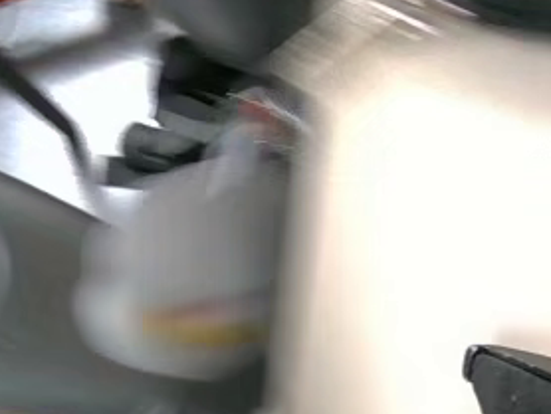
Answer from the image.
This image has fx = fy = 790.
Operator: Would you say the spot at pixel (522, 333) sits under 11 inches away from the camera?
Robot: yes
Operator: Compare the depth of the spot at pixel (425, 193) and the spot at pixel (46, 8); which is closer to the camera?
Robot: the spot at pixel (425, 193)
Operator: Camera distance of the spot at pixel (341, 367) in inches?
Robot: roughly 4.8 inches
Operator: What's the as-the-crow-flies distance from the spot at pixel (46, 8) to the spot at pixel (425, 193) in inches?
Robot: roughly 33.2 inches
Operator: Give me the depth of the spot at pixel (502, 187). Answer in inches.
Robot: roughly 5.0 inches
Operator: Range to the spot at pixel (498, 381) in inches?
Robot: roughly 4.1 inches
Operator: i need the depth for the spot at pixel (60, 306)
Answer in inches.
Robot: roughly 11.7 inches
